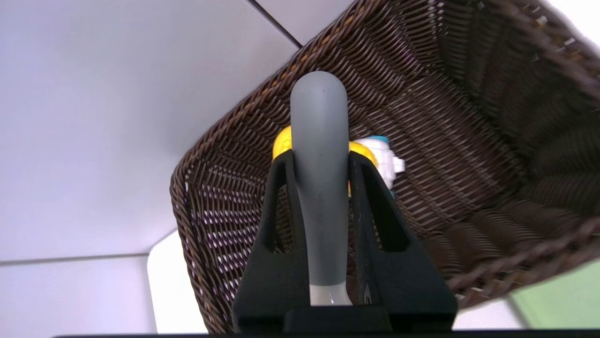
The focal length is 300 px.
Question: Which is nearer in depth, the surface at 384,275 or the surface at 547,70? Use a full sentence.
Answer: Between the surface at 384,275 and the surface at 547,70, the one closer to the camera is the surface at 384,275.

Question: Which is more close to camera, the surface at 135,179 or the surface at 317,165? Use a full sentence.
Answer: In this photo, of the surface at 135,179 and the surface at 317,165, the one closer to the camera is the surface at 317,165.

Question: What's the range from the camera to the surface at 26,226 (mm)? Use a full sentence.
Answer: The camera is separated from the surface at 26,226 by 314 mm.

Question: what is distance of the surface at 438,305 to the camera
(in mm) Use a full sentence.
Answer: The camera sees the surface at 438,305 at a depth of 69 mm.

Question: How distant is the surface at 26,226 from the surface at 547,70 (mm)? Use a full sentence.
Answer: Measured in 3D, the distance from the surface at 547,70 to the surface at 26,226 is 457 mm.

